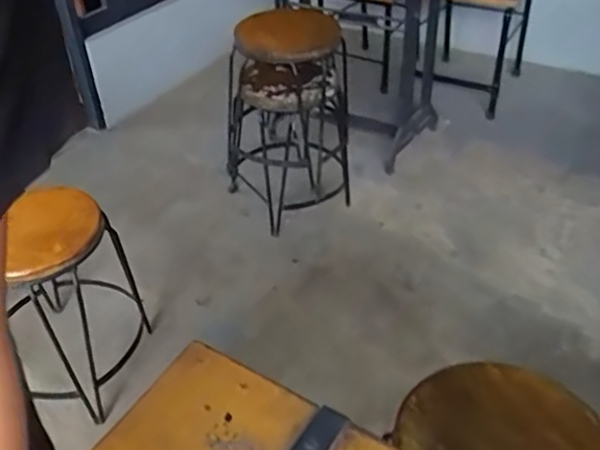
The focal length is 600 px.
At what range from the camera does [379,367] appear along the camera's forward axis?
5.065 ft

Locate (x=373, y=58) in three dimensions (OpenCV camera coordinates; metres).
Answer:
(0.276, -0.629, 2.256)

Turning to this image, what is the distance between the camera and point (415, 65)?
2.03m

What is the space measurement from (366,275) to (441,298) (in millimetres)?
203

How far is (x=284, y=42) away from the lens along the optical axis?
4.878 feet

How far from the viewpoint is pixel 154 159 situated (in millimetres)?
2029

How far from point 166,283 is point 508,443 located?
111.9cm

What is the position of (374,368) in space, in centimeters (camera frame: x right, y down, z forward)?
(18.4, 35.7, 154.4)

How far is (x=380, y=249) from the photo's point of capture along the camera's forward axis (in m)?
1.73

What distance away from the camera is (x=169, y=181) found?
1.99 meters

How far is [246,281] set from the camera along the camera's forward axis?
1737mm

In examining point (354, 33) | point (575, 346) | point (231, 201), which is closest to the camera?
point (575, 346)

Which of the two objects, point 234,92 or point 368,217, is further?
point 368,217

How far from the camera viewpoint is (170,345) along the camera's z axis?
1.61 metres

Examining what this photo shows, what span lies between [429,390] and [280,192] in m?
0.90

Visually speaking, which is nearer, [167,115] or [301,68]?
[301,68]

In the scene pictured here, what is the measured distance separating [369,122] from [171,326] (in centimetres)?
105.2

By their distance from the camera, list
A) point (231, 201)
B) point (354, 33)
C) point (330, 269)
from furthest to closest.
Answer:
point (354, 33) > point (231, 201) > point (330, 269)

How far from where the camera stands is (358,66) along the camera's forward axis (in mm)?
2375

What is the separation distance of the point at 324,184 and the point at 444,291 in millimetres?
431

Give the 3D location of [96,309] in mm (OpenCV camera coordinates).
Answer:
(-529, 219, 1539)

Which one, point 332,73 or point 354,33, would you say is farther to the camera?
point 354,33

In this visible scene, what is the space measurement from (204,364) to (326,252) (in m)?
1.16
